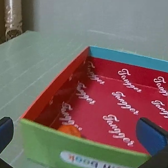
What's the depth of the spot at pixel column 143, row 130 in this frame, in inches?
5.2in.
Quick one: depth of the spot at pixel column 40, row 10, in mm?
674mm.
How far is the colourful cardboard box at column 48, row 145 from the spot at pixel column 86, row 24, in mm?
512mm.
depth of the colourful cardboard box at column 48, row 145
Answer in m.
0.186m.
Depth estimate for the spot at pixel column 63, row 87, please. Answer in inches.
11.3in.
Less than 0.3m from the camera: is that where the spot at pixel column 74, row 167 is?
Yes.
